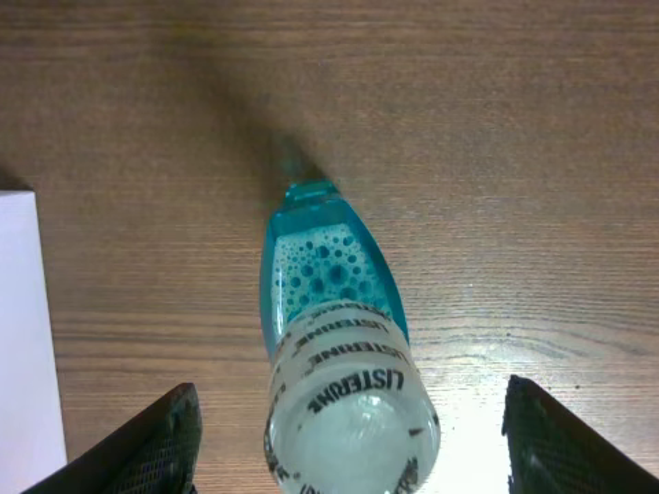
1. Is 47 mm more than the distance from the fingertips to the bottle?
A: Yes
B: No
A
